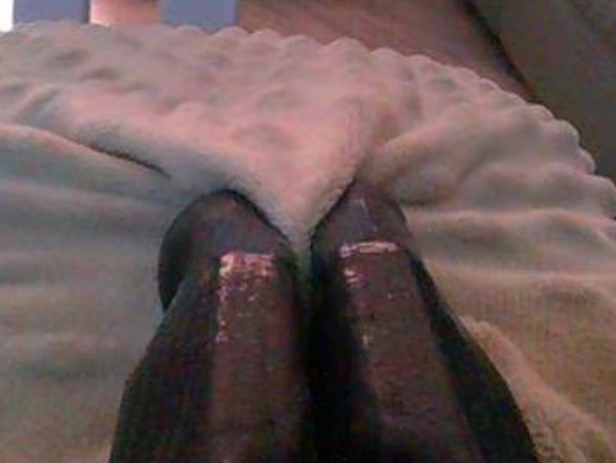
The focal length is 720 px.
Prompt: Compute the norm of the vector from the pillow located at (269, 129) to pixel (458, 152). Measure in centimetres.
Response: 4.7 cm

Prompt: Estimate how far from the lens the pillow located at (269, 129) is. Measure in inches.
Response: 4.4 in

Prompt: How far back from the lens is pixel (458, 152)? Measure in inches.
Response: 5.7 in

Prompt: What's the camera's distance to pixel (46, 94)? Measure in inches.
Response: 5.4 in

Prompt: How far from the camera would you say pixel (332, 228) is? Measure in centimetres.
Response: 8.5 cm

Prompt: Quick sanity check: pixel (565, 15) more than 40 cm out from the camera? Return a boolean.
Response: true

